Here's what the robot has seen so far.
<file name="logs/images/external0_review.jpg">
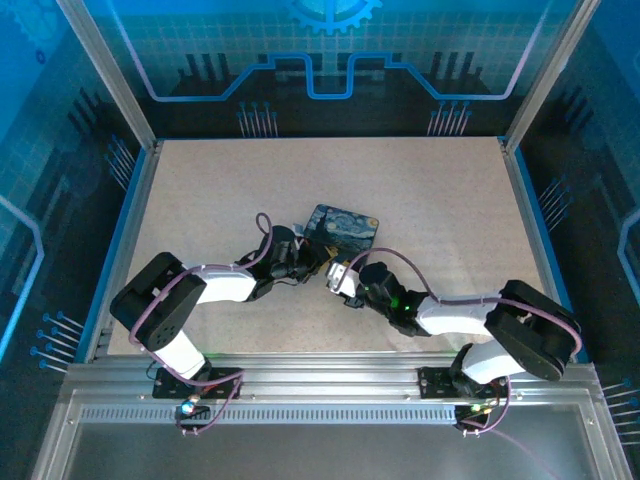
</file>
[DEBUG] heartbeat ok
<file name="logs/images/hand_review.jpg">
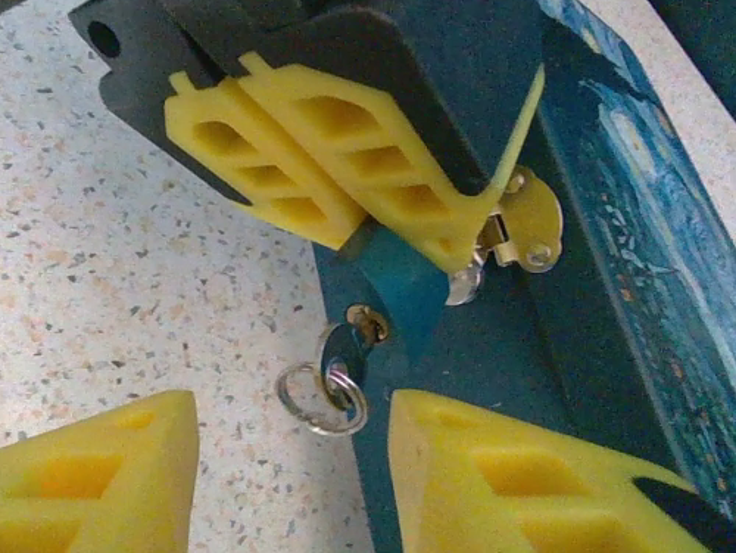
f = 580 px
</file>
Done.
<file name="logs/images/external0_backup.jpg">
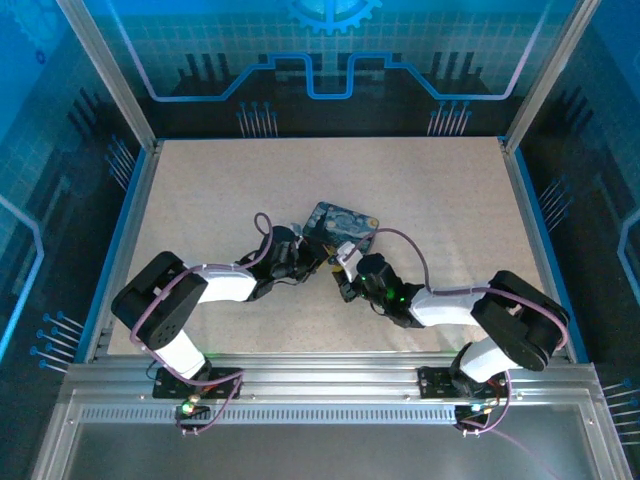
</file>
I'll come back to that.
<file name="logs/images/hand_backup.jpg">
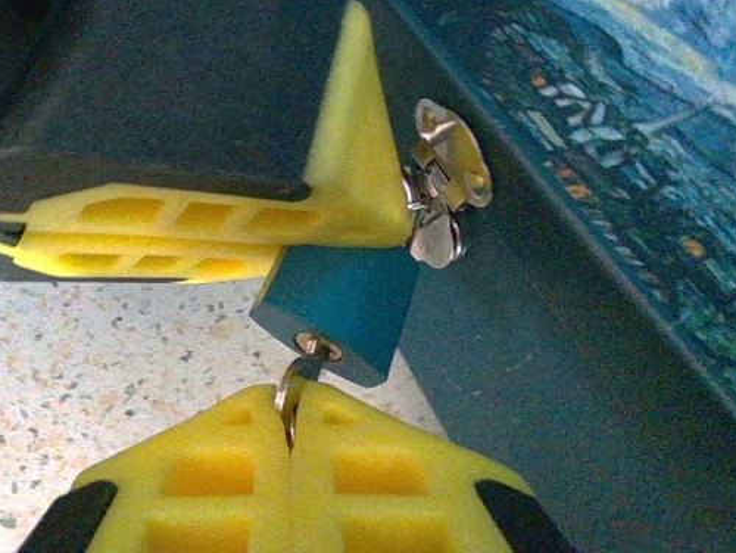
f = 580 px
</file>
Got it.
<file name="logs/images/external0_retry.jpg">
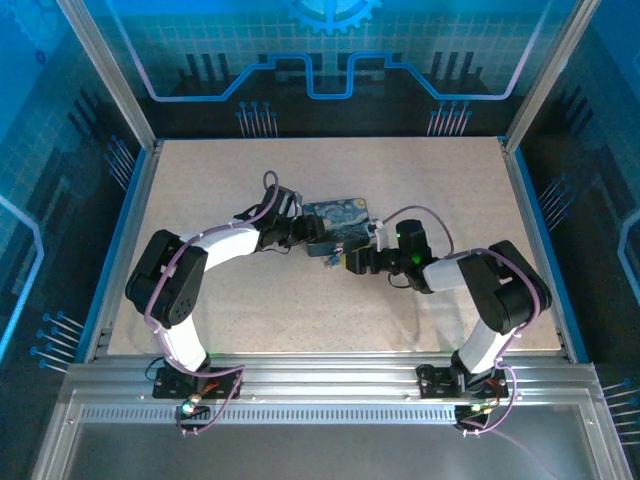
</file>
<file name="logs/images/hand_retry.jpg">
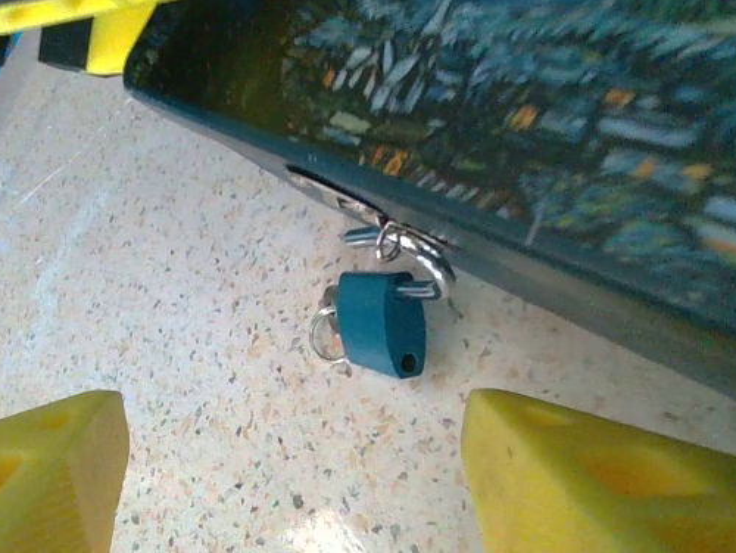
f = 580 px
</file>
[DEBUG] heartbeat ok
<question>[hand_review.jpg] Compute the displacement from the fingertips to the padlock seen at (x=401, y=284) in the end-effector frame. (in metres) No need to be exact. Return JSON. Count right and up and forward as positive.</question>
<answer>{"right_m": 0.02, "up_m": 0.01, "forward_m": 0.02}</answer>
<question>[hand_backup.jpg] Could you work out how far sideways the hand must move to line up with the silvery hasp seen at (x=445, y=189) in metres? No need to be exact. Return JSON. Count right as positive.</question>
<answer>{"right_m": 0.03}</answer>
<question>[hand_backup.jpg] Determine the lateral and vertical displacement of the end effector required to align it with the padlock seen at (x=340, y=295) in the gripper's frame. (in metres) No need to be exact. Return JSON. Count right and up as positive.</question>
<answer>{"right_m": 0.01, "up_m": 0.02}</answer>
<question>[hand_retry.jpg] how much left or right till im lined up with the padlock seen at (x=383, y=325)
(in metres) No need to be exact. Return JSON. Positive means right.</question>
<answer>{"right_m": 0.02}</answer>
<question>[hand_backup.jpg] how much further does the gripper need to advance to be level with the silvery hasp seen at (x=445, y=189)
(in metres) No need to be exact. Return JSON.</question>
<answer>{"estimate_m": 0.03}</answer>
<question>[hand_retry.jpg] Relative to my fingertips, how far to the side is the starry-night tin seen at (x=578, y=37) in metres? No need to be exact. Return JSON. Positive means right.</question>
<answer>{"right_m": 0.03}</answer>
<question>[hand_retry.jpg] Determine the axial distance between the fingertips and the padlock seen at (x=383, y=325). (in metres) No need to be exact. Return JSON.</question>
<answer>{"estimate_m": 0.04}</answer>
